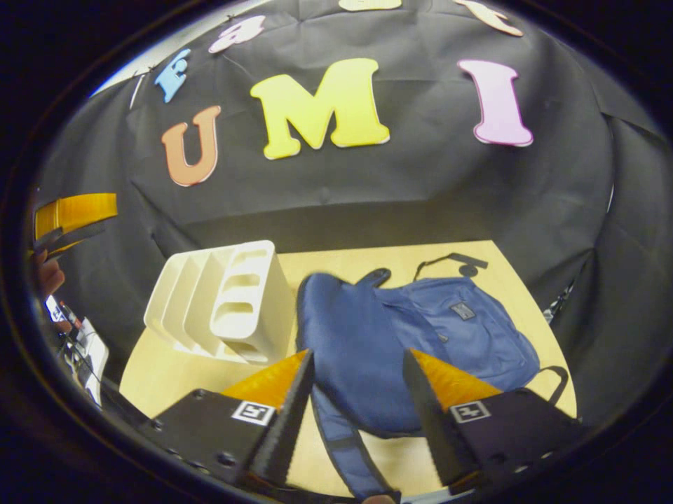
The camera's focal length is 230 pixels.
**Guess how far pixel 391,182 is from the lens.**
582 mm

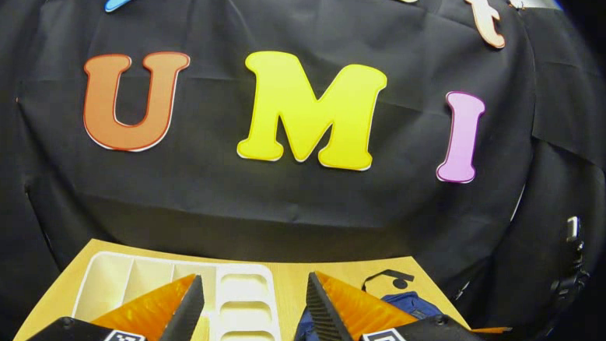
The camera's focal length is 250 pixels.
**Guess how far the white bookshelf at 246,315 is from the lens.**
319 mm

